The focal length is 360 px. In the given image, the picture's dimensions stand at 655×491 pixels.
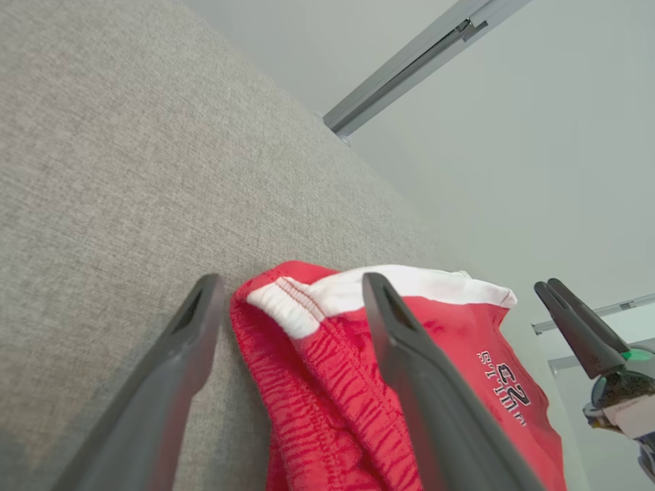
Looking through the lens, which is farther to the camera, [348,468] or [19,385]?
[348,468]

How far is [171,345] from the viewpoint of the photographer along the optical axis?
75 mm

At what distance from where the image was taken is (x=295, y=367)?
0.405 ft

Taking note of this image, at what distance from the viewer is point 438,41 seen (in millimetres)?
506

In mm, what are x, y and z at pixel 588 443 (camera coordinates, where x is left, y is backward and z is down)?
(-700, -991, 532)

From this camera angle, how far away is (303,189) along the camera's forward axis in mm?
219

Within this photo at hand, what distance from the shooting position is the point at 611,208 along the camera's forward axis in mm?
792

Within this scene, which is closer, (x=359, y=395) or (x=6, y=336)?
(x=6, y=336)

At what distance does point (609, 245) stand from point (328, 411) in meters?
1.039

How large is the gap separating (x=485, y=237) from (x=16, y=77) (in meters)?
0.914

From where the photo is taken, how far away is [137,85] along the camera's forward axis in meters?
0.155

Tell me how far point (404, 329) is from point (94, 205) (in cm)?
10.8

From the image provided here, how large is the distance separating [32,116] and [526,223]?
910mm

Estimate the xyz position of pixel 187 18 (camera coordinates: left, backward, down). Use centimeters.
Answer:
(8.9, -21.4, -14.4)

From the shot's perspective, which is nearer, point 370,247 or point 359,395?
point 359,395

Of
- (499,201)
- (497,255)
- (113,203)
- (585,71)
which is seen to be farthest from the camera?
(497,255)

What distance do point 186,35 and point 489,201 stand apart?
2.356 ft

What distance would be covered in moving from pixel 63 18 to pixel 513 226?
89.0 cm

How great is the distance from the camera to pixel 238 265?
0.153m

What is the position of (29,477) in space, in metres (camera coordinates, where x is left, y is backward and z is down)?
(0.071, -0.079, 0.056)

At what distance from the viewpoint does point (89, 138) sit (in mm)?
125

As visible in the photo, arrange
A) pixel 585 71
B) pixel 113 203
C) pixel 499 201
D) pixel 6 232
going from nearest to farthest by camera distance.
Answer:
pixel 6 232 → pixel 113 203 → pixel 585 71 → pixel 499 201

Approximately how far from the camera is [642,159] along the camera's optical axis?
682 millimetres
